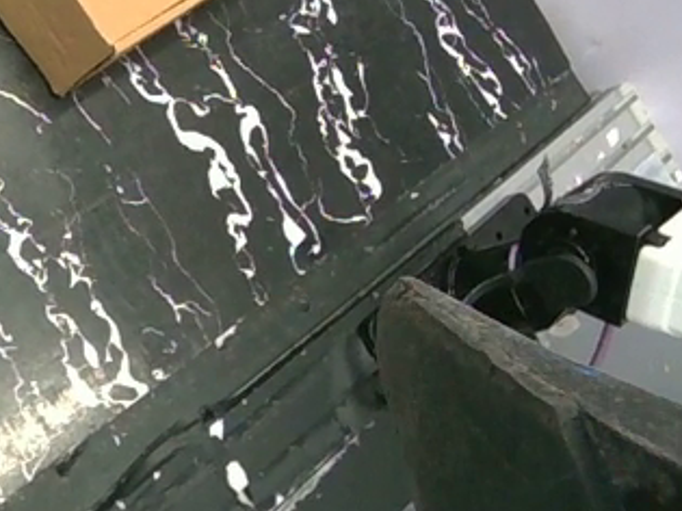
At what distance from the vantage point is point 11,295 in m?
0.469

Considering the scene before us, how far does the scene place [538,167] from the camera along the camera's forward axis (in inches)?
30.70

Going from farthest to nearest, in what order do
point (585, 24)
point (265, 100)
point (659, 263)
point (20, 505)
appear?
point (585, 24)
point (265, 100)
point (659, 263)
point (20, 505)

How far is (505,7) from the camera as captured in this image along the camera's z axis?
796mm

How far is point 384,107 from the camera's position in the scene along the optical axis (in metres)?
0.681

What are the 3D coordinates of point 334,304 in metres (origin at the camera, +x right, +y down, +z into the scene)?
(-0.007, 0.030, 0.615)

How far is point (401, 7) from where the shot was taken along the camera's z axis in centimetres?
71.4

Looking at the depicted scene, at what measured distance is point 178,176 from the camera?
1.814 feet

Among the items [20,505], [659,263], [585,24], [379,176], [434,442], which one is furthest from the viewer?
[585,24]

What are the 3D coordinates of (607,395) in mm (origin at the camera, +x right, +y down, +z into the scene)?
(26, 14, 105)

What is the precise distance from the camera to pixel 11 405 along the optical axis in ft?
1.506

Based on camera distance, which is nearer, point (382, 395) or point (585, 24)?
point (382, 395)

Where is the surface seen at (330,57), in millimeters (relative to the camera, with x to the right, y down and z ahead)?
(-9, -137, 656)

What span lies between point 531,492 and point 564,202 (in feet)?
1.657

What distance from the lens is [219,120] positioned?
0.582 meters

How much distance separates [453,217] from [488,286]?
3.71 inches

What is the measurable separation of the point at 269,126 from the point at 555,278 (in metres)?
0.191

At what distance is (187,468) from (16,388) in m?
0.111

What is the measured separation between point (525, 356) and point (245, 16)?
1.748 feet

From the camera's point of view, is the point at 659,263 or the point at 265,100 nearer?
the point at 659,263

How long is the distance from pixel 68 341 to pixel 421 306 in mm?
382

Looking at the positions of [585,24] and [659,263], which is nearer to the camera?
[659,263]

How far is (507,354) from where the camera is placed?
0.373ft
